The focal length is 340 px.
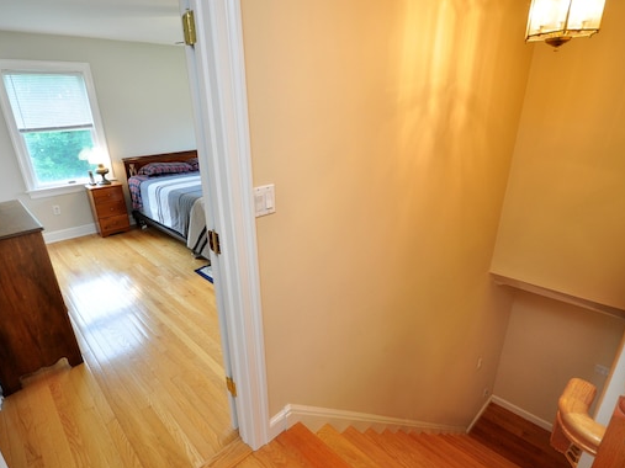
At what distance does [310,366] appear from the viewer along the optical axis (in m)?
1.57

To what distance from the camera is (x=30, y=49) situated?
148 inches

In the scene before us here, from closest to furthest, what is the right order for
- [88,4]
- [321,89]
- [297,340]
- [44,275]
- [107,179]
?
[321,89], [297,340], [44,275], [88,4], [107,179]

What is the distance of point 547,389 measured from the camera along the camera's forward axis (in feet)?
12.5

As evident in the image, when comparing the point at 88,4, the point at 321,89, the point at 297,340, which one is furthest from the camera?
the point at 88,4

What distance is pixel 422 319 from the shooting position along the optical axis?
7.87ft

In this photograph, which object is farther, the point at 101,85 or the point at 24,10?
the point at 101,85

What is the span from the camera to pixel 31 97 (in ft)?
12.7

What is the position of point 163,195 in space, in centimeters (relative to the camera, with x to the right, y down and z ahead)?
(-182, -47, 397)

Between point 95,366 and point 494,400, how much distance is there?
439 cm

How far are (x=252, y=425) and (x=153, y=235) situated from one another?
380 cm

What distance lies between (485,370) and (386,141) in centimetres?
340

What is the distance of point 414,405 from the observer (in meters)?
2.71

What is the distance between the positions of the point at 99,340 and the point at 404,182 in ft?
7.70

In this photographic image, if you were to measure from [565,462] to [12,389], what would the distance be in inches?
184

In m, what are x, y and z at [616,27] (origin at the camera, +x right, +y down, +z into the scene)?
(1.97, -1.34, 2.38)

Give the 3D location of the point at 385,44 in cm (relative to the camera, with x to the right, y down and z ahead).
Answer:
(29, -76, 141)

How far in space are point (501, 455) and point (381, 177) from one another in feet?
11.6

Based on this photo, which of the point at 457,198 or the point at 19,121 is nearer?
the point at 457,198

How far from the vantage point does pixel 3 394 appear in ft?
5.86

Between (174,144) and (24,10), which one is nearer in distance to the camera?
(24,10)

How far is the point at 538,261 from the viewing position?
120 inches

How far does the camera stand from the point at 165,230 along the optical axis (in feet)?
14.0
